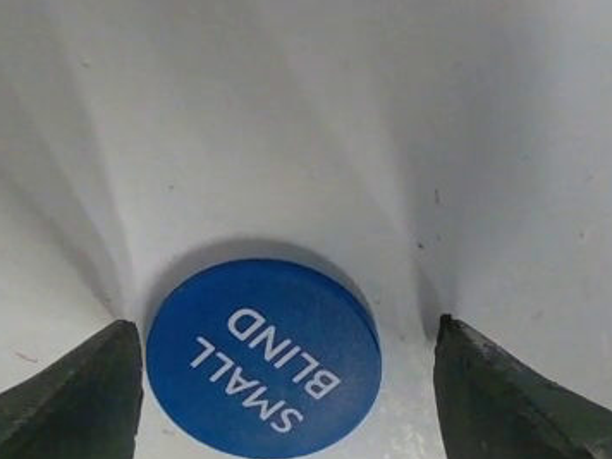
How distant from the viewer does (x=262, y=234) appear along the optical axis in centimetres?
14.2

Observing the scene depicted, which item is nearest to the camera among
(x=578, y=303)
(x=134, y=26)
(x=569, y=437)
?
(x=569, y=437)

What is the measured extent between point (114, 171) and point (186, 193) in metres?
0.014

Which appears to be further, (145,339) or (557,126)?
(145,339)

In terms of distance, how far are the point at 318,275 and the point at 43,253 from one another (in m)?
0.055

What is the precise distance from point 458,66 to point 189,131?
48mm

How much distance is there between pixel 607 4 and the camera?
12.2cm

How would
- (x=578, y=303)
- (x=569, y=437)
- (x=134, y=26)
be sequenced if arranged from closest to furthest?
(x=569, y=437), (x=134, y=26), (x=578, y=303)

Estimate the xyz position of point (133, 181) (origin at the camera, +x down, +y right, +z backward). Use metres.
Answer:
(-0.009, -0.032, -0.138)

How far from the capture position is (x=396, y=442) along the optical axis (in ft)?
0.535

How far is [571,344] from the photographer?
150mm

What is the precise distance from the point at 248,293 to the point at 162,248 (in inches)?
0.74

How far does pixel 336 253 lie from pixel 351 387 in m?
0.030

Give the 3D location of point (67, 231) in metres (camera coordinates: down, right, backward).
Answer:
(0.000, -0.046, -0.143)

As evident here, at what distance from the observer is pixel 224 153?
0.442ft

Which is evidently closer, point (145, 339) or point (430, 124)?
point (430, 124)

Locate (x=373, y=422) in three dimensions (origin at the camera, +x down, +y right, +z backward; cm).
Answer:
(4.2, 1.5, -16.1)

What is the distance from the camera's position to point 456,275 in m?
0.144

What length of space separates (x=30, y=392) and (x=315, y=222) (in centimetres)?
6.1

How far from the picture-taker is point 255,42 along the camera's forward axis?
0.413 feet

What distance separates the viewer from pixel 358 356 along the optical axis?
150 millimetres

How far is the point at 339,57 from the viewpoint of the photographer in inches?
4.98
